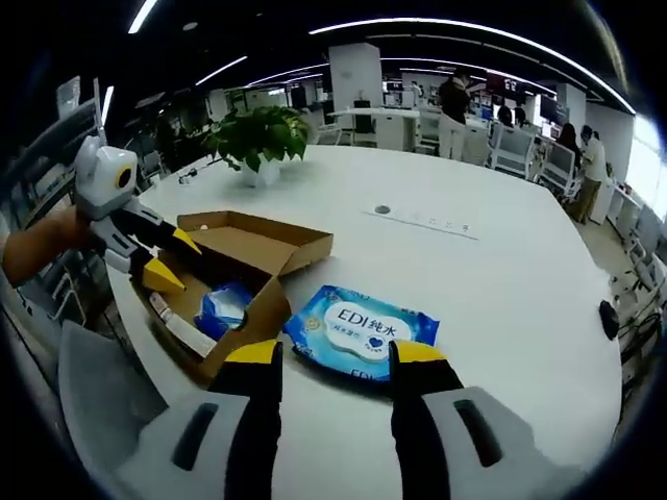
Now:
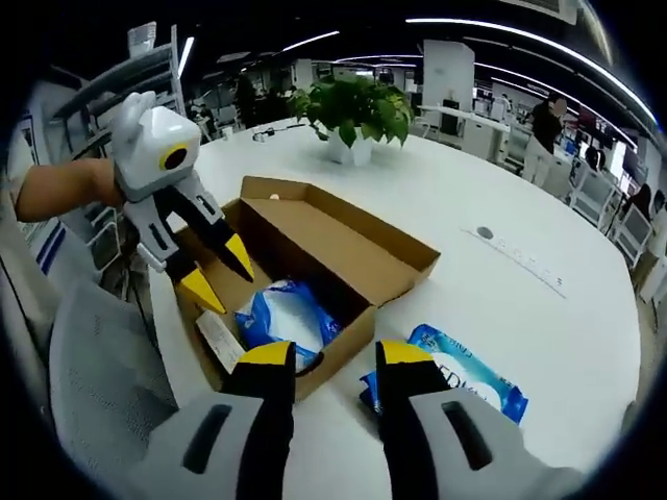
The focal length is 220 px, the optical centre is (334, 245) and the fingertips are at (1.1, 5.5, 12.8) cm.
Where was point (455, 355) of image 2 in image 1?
[355, 301]
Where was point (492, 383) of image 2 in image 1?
[395, 315]
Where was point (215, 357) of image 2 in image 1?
[185, 346]
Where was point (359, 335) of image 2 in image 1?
[271, 300]
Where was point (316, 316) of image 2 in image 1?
[244, 299]
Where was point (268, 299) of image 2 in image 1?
[212, 297]
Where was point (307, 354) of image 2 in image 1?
[238, 321]
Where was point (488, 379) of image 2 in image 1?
[390, 312]
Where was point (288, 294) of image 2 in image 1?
[224, 291]
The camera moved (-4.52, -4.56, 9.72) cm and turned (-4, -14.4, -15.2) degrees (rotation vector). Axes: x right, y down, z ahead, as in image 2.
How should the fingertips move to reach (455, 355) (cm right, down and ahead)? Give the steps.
Match in image 1: (355, 301)
Lens distortion: too large to triangulate
Depth by eye ≈ 18.4 cm
Right of the camera ≈ 12.7 cm
Down from the camera ≈ 11.5 cm
Offset = (right, down, depth) - fingertips = (12.7, 11.5, 18.4) - (1.1, 5.5, 12.8) = (11.6, 6.0, 5.6) cm
Is that point where the fingertips would close? no
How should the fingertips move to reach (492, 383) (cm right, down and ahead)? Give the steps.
Match in image 1: (395, 315)
Lens distortion: too large to triangulate
Depth by eye ≈ 14.9 cm
Right of the camera ≈ 16.4 cm
Down from the camera ≈ 14.3 cm
Offset = (right, down, depth) - fingertips = (16.4, 14.3, 14.9) - (1.1, 5.5, 12.8) = (15.3, 8.8, 2.1) cm
Is that point where the fingertips would close? no
